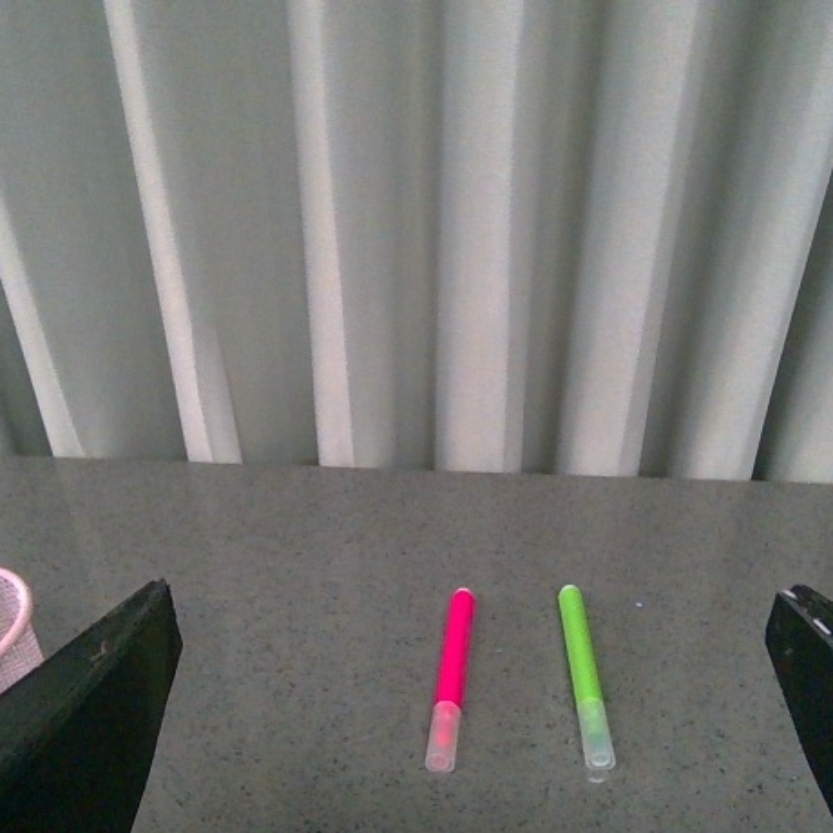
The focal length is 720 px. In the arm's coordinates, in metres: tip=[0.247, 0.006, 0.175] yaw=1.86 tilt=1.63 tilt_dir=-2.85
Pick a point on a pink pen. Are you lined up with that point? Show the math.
Pink pen: pixel (455, 660)
Going straight down, the gripper lands: below the picture
Offset right in the picture ≈ 0.017 m
Offset up in the picture ≈ 0.249 m
Picture right, in the arm's axes = (cos(yaw), sin(yaw)) = (cos(1.86), sin(1.86)) = (-0.285, 0.958)
Picture up, in the arm's axes = (-sin(yaw), cos(yaw)) = (-0.958, -0.285)
Move = offset right · picture right + offset up · picture up = 0.017 · (-0.285, 0.958) + 0.249 · (-0.958, -0.285) = (-0.243, -0.055) m
Target = tip + move = (0.247, 0.006) + (-0.243, -0.055) = (0.004, -0.049) m
Distance to move = √((-0.243)² + (-0.055)²) = 0.249 m
Lined up (within 0.02 m)? 0.249 ≥ 0.02, so no
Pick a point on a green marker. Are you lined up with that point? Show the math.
Green marker: pixel (578, 647)
Going straight down, the gripper lands: below the picture
Offset right in the picture ≈ 0.093 m
Offset up in the picture ≈ 0.260 m
Picture right, in the arm's axes = (cos(yaw), sin(yaw)) = (cos(1.86), sin(1.86)) = (-0.285, 0.958)
Picture up, in the arm's axes = (-sin(yaw), cos(yaw)) = (-0.958, -0.285)
Move = offset right · picture right + offset up · picture up = 0.093 · (-0.285, 0.958) + 0.260 · (-0.958, -0.285) = (-0.276, 0.015) m
Target = tip + move = (0.247, 0.006) + (-0.276, 0.015) = (-0.029, 0.021) m
Distance to move = √((-0.276)² + 0.015²) = 0.276 m
Lined up (within 0.02 m)? 0.276 ≥ 0.02, so no
